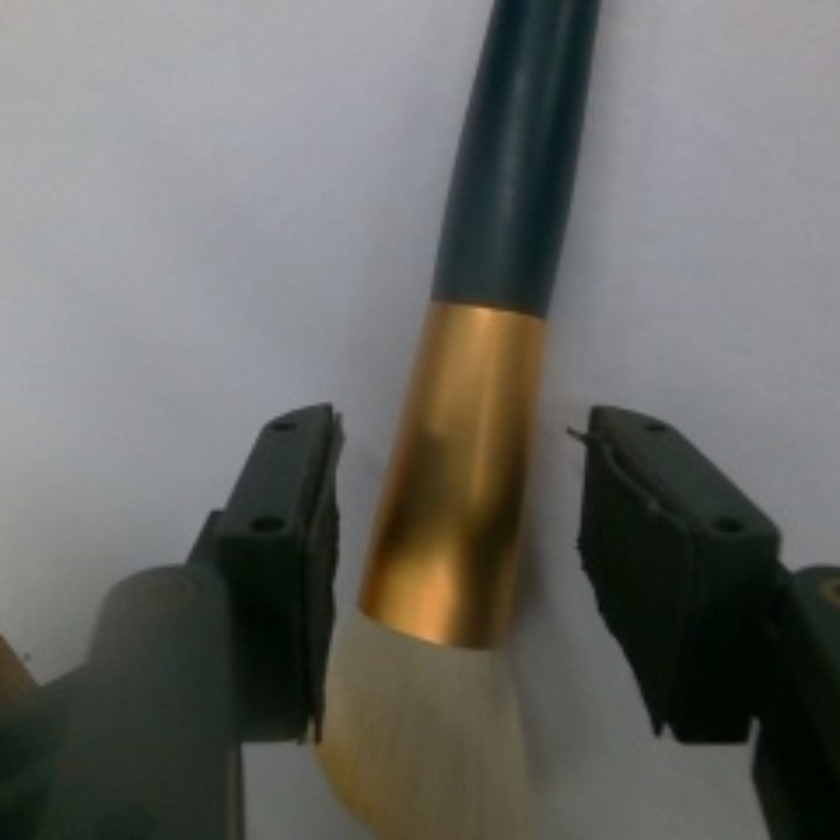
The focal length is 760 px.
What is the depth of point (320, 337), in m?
0.12
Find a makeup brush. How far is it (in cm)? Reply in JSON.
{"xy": [425, 733], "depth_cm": 9.4}
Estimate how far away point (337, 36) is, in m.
0.12
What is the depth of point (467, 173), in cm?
10.7
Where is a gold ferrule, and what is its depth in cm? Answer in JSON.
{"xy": [442, 544], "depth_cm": 10.6}
